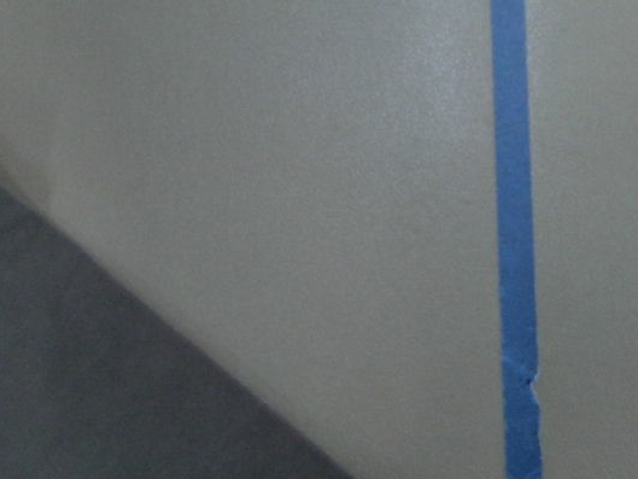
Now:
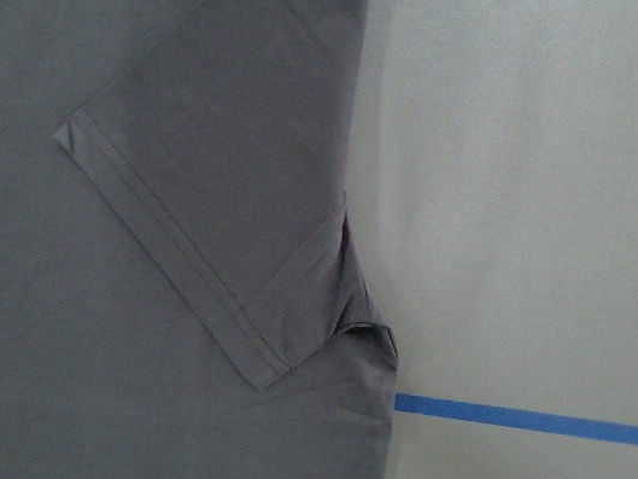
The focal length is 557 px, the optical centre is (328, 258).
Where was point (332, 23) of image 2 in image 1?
out of view
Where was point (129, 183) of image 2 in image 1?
out of view
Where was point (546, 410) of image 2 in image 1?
out of view
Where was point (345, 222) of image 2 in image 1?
out of view
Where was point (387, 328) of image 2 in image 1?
out of view
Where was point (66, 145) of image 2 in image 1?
out of view
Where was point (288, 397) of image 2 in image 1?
out of view
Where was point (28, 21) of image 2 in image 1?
out of view
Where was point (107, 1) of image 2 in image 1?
out of view
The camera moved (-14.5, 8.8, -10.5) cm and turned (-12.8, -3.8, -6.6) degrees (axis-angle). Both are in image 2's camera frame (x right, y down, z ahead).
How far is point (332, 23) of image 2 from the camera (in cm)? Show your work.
In image 1: out of view, so can't triangulate
Depth by eye ≈ 28.0 cm
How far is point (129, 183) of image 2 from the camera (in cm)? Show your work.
In image 1: out of view, so can't triangulate
Depth by eye ≈ 29.6 cm
